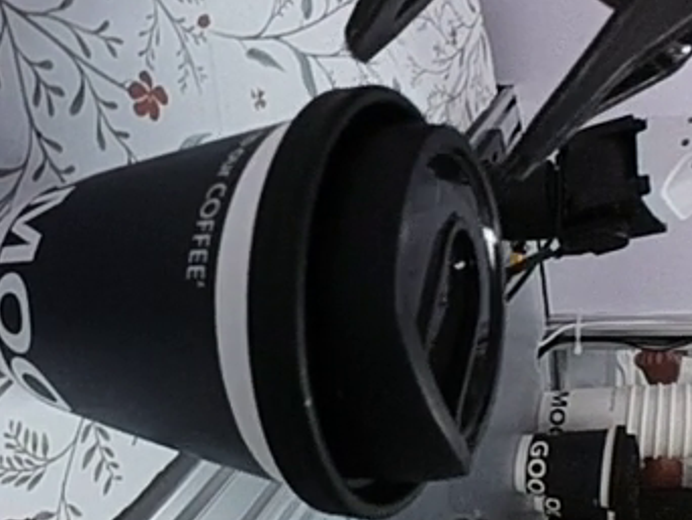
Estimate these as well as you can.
**Question:** point [357, 53] further from lens than point [444, 223]
Write 1 for yes and 0 for no.
**Answer:** 1

**Question:** point [359, 340] further from lens than point [508, 221]
Write 1 for yes and 0 for no.
**Answer:** 0

**Question:** point [284, 25] further from lens than point [31, 177]
Write 1 for yes and 0 for no.
**Answer:** 1

**Question:** What depth does the camera see point [541, 351] at in m? Roughly is fine.
**Answer:** approx. 0.77 m

